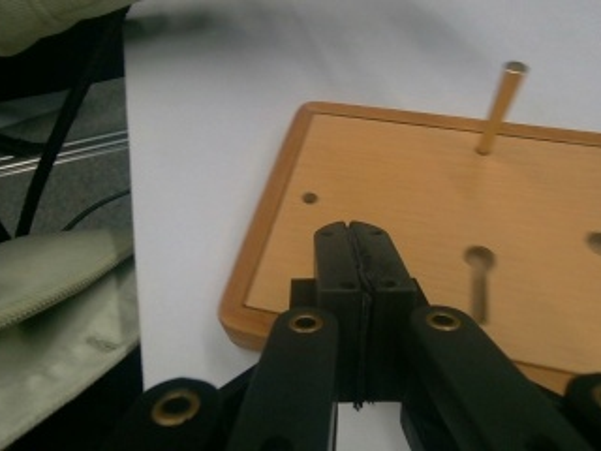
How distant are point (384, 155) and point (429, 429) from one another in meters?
0.144

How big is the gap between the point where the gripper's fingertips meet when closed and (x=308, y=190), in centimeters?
7.4

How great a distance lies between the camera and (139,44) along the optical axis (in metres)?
0.277

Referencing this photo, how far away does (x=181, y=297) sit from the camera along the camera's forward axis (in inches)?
6.56

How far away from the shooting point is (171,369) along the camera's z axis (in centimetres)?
15.0

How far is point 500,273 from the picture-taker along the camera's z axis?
14.9 cm

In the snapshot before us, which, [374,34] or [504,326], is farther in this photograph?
[374,34]

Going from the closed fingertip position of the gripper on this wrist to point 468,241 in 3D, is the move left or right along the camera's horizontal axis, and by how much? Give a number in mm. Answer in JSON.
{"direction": "right", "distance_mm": 55}

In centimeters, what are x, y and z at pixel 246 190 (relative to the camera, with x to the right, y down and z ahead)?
(-2.5, -1.7, 19.7)

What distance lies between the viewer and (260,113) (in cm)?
22.9

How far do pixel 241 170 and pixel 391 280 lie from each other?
141mm

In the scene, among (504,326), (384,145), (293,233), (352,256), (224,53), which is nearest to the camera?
(352,256)

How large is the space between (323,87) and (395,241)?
119 millimetres

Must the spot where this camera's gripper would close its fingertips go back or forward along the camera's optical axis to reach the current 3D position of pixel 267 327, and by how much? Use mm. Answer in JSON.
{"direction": "forward", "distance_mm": 23}

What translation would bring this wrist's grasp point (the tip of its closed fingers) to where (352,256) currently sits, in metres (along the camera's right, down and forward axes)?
(-0.001, 0.000, -0.023)

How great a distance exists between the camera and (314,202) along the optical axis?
179 mm

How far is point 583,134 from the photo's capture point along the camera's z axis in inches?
7.46

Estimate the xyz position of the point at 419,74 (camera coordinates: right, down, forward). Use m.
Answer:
(0.072, -0.091, 0.244)

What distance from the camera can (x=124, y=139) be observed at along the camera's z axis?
1201mm

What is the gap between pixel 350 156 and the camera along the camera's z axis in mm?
192

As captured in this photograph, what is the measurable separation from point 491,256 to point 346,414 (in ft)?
0.264

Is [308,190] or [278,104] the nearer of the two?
[308,190]

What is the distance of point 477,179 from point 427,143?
1.17 inches

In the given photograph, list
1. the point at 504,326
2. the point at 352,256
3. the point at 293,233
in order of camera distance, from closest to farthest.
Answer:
1. the point at 352,256
2. the point at 504,326
3. the point at 293,233

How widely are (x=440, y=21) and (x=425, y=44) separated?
32mm

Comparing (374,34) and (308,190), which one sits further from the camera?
(374,34)

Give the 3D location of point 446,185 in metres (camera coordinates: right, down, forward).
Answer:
(0.065, -0.018, 0.179)
